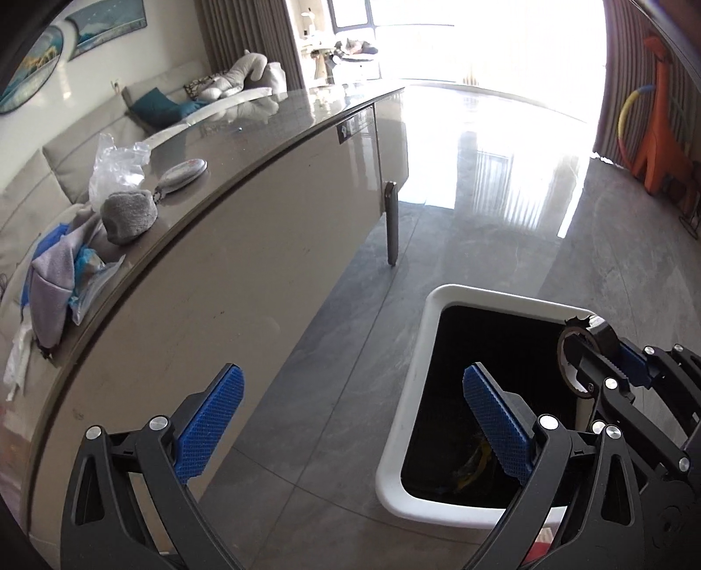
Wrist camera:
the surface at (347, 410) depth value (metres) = 0.46
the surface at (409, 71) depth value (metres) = 2.67
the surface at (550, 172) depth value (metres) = 0.94
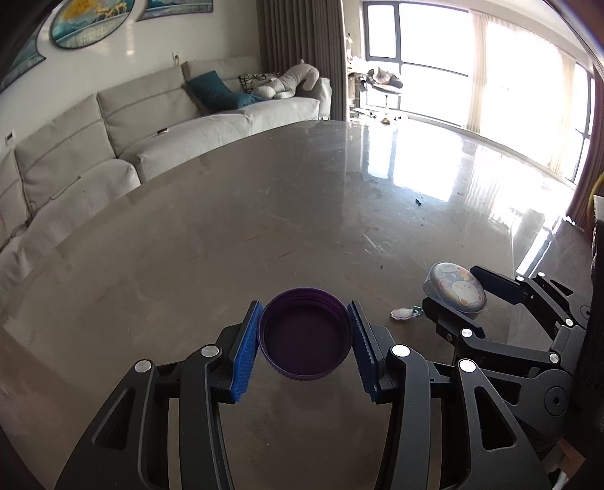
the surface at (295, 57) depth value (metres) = 1.69
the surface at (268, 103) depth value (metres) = 1.36
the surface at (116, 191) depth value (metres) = 0.75
